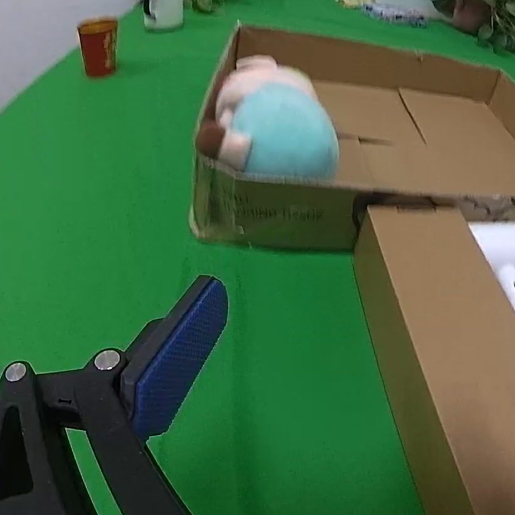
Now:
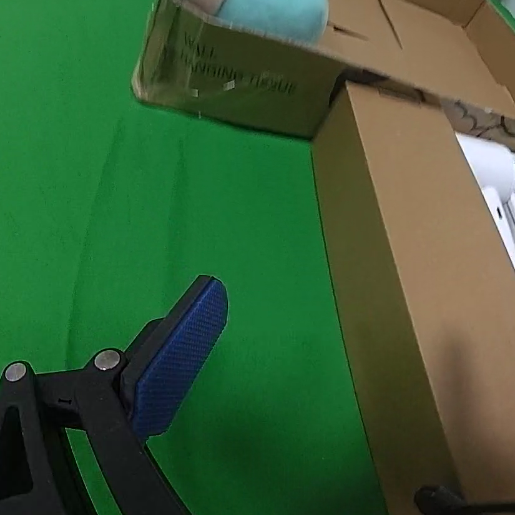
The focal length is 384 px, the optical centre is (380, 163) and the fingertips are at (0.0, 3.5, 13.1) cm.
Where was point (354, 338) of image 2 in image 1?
[401, 414]
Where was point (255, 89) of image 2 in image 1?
[289, 220]
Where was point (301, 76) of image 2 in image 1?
[325, 205]
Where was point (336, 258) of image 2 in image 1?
[380, 349]
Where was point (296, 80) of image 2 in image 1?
[322, 208]
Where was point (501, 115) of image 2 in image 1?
[511, 197]
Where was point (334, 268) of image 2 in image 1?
[380, 358]
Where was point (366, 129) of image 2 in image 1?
[386, 247]
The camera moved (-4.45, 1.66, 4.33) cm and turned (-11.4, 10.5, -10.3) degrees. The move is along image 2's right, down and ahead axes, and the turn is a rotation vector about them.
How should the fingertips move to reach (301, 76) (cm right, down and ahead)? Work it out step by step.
Same point in image 1: (325, 205)
Lens distortion: small
With the camera's turn undone = (325, 205) rotated by (11.4, -10.5, 10.3) degrees = (250, 111)
Disparity in x = 250 − 301 = -51 px
Pixels from centre = 250 − 380 = -130 px
Depth = (focal length × move right − pixels from centre × move ahead) ÷ disparity = (384 × (-4.45) − (-130) × 4.33) ÷ (-51) = (-1708.8 − (-562.9)) ÷ (-51) = -1145.9 ÷ (-51) = 22.5 cm
Right of the camera ≈ -4.8 cm
Down from the camera ≈ -5.2 cm
From the fingertips = (right, down, depth) − fingertips = (-4.8, -5.2, 22.5) − (0.0, 3.5, 13.1) = (-4.8, -8.7, 9.4) cm
Between the fingers? no
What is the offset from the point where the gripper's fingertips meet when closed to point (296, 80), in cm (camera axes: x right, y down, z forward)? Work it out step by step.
Same point in image 1: (322, 208)
Lens distortion: small
With the camera's turn undone = (322, 208) rotated by (11.4, -10.5, 10.3) degrees = (247, 114)
Disparity in x = 247 − 296 = -49 px
Pixels from centre = 247 − 380 = -133 px
Depth = (focal length × move right − pixels from centre × move ahead) ÷ disparity = (384 × (-4.45) − (-133) × 4.33) ÷ (-49) = (-1708.8 − (-575.89)) ÷ (-49) = -1132.91 ÷ (-49) = 23.1 cm
Right of the camera ≈ -5.2 cm
Down from the camera ≈ -5.1 cm
From the fingertips = (right, down, depth) − fingertips = (-5.2, -5.1, 23.1) − (0.0, 3.5, 13.1) = (-5.2, -8.6, 10.0) cm
Between the fingers? no
